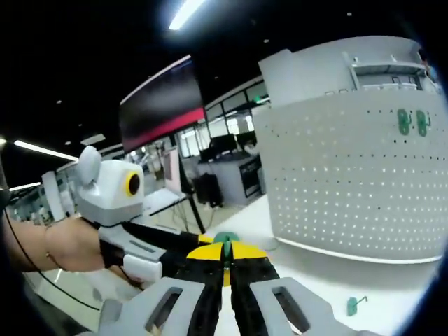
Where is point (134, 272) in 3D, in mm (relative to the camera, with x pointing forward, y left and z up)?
(91, 82, -89)

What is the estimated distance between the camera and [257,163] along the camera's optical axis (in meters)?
2.724

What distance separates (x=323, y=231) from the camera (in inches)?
11.22

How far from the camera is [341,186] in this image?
0.229 metres

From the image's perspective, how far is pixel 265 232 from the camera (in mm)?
466

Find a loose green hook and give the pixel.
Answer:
(355, 304)

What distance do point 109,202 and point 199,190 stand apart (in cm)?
275.0

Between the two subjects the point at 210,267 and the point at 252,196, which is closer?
the point at 210,267

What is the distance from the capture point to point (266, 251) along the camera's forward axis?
38.0 centimetres

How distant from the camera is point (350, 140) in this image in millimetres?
194

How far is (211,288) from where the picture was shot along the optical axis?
53 mm

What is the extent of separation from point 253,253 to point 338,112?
267 millimetres

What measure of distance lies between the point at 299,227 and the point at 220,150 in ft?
9.354

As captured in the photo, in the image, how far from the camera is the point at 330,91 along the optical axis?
5.901 feet

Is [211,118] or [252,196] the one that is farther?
[211,118]

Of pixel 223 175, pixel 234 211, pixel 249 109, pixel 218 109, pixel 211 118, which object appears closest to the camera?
pixel 234 211

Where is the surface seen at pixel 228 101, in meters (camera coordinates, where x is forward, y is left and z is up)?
(4.324, -0.056, 2.288)

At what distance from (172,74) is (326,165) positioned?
2.295 ft
